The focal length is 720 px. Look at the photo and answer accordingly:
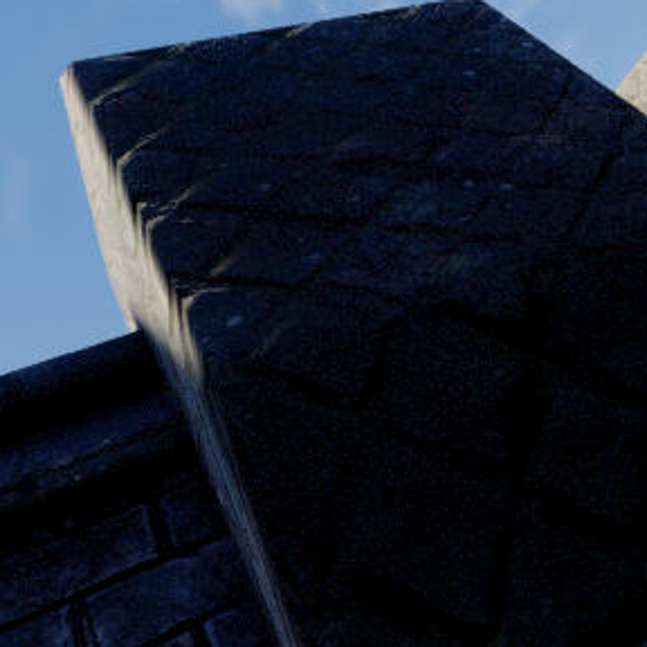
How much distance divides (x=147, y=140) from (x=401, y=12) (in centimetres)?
99

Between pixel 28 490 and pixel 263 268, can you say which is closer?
pixel 263 268

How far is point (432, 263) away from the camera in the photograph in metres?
1.43

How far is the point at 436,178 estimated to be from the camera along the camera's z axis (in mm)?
1618

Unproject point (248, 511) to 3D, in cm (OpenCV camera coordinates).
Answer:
(-11, 30, 122)

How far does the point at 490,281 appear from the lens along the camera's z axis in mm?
1414

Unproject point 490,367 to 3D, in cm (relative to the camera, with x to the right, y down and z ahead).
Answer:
(32, 8, 134)

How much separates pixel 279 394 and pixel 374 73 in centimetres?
108

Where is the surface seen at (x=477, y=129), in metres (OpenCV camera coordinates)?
(0.39, -0.50, 1.76)

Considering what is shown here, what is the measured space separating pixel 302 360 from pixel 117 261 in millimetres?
1032

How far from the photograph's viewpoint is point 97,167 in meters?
1.72

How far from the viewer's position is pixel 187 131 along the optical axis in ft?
5.73

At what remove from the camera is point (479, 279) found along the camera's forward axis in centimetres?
141

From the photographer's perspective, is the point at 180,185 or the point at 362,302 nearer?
the point at 362,302

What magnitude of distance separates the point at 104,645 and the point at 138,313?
0.84 m

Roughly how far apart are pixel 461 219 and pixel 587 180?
353 mm

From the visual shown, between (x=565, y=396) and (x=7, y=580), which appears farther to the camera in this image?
(x=7, y=580)

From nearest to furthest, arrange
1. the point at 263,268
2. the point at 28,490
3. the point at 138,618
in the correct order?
the point at 263,268 < the point at 138,618 < the point at 28,490

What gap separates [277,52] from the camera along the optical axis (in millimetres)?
2018

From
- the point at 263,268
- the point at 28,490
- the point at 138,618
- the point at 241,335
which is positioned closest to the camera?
the point at 241,335

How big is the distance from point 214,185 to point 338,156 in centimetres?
29

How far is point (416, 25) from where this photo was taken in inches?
84.6

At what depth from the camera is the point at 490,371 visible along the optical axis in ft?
4.39
